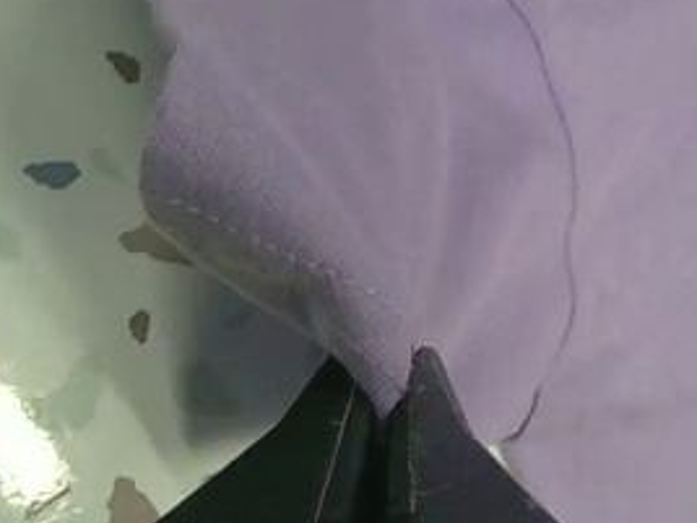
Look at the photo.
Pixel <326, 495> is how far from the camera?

0.092 m

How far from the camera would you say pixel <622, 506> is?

0.333 m

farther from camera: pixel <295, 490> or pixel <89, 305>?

pixel <89, 305>

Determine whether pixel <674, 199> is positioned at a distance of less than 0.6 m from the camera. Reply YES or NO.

YES

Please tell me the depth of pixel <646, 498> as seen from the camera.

0.337 m

